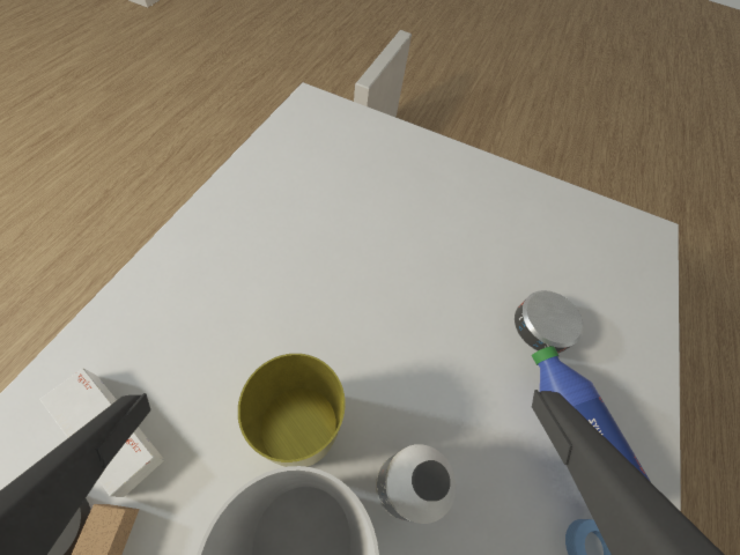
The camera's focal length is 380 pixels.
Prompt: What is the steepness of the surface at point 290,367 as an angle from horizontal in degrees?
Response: 89 degrees

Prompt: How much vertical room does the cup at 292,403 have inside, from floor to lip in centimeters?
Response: 11.3cm

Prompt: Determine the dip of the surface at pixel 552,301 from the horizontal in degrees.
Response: 0 degrees

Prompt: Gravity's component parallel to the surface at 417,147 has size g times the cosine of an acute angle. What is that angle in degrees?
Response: 90 degrees

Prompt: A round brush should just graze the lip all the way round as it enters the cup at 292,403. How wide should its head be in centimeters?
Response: 9.1cm

